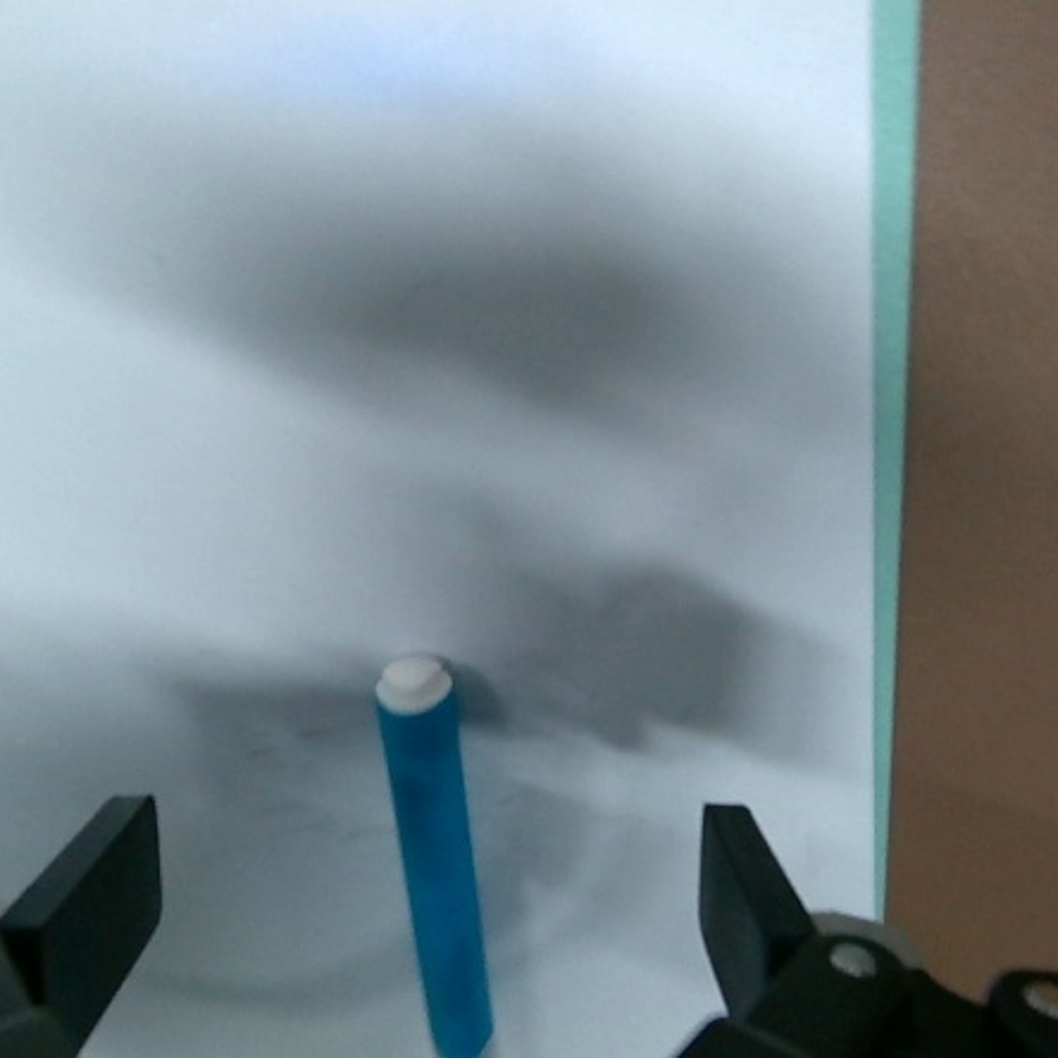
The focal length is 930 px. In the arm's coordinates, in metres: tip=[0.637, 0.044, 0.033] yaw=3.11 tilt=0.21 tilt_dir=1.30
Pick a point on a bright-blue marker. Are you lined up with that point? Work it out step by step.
Bright-blue marker: at (432, 856)
Where the gripper would land: (449, 754)
Gap right in the picture ≈ -0.004 m
Gap up in the picture ≈ -0.025 m
Picture right, in the arm's axes = (cos(yaw), sin(yaw)) = (cos(3.11), sin(3.11)) = (-1.000, 0.032)
Picture up, in the arm's axes = (-sin(yaw), cos(yaw)) = (-0.032, -1.000)
Move = gap right · picture right + gap up · picture up = -0.004 · (-1.000, 0.032) + (-0.025) · (-0.032, -1.000) = (0.005, 0.025) m
New position = tip + move = (0.637, 0.044) + (0.005, 0.025) = (0.642, 0.069) m
Length of the move = √(0.005² + 0.025²) = 0.025 m
Lined up (within 0.02 m)? 0.025 ≥ 0.02, so no
